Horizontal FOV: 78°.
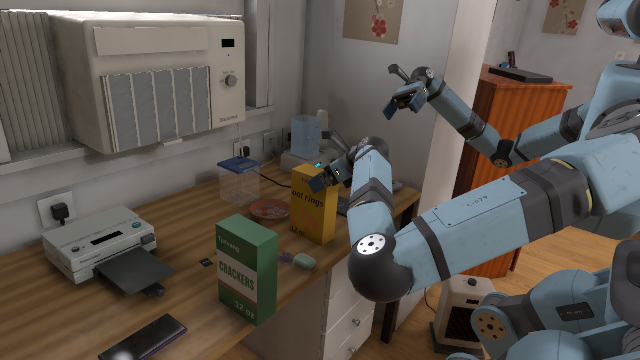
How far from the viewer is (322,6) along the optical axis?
61.07 inches

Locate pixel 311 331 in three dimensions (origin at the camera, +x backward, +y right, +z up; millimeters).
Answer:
(-1389, -30, -533)

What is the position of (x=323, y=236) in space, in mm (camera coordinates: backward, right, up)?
(-1093, 10, -156)

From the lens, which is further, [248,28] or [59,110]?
[248,28]

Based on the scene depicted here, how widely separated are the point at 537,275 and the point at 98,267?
7.549 feet

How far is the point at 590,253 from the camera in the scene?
101.27 inches

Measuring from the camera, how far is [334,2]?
1515 mm

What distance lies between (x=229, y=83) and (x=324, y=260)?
61.0 cm

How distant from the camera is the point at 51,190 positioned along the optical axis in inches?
40.60

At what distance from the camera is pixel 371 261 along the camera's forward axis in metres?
0.555

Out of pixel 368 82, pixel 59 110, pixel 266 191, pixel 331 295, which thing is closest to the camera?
pixel 59 110

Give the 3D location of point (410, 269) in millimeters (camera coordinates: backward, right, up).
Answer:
(-556, 128, -126)

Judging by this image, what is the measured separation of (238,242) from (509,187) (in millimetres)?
488

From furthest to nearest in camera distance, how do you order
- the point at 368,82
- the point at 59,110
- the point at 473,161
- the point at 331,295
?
the point at 473,161 > the point at 368,82 > the point at 331,295 > the point at 59,110

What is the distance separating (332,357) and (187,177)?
84.4 cm

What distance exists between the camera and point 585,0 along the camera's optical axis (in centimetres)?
429.1

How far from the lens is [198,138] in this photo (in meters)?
1.349

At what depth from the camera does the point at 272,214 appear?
1.239 meters

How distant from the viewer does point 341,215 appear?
49.90 inches

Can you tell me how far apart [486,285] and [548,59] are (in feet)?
13.348

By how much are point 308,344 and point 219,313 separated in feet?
2.216

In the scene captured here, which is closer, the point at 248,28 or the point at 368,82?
the point at 248,28

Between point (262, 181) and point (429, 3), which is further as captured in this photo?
point (262, 181)
